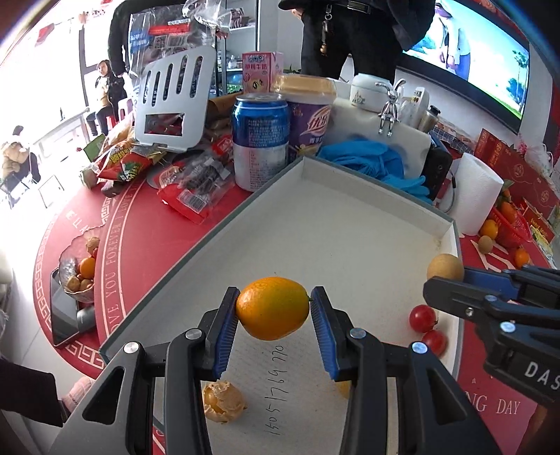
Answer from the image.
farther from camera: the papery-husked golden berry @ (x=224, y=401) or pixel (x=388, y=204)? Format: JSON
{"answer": "pixel (x=388, y=204)"}
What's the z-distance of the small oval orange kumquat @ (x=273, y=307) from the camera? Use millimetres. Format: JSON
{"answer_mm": 94}
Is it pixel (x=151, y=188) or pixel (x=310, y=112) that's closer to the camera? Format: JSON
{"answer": "pixel (x=310, y=112)"}
